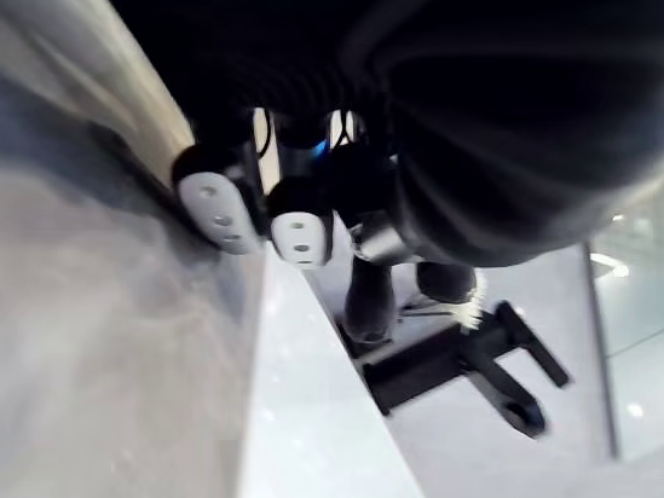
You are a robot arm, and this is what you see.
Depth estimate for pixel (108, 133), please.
Depth: 8.5 cm.
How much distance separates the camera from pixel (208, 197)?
Estimated at 8.9 cm.
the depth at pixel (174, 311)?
About 8.3 cm from the camera.
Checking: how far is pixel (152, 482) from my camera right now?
Roughly 6.6 cm.
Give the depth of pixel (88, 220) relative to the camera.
I'd say 6.6 cm.
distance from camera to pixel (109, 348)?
6.1 cm from the camera.
